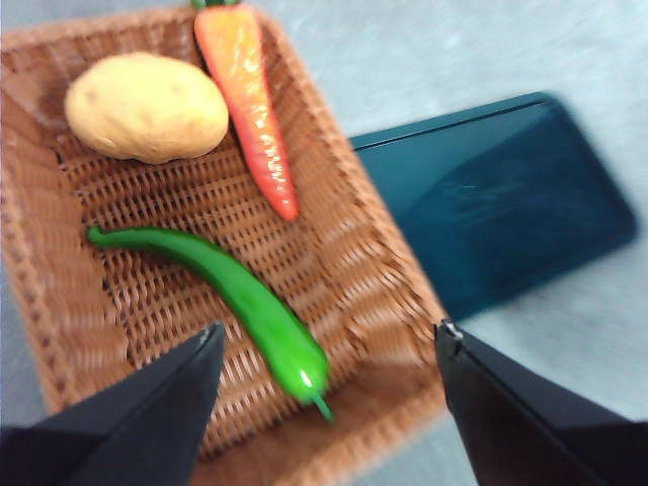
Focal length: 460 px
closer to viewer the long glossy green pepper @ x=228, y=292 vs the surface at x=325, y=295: The long glossy green pepper @ x=228, y=292.
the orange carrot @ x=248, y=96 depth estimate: 302 millimetres.
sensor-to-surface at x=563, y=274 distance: 378 millimetres.
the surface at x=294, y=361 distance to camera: 248 millimetres.
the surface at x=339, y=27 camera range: 430 millimetres.
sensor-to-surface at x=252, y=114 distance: 304 millimetres.
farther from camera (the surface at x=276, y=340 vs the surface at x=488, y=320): The surface at x=488, y=320.
